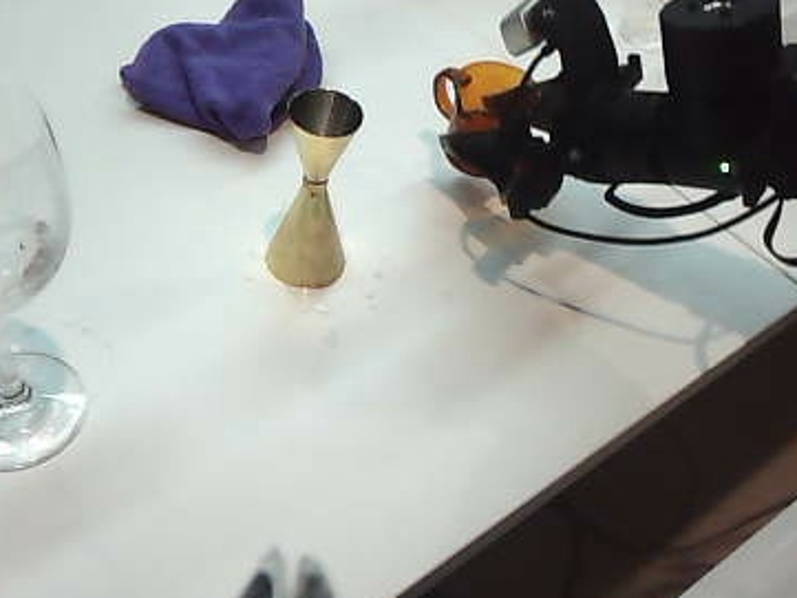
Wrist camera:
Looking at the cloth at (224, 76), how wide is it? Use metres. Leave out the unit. 0.137
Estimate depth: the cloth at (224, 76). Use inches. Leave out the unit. 28.6
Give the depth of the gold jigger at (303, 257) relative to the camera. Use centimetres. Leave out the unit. 62.9
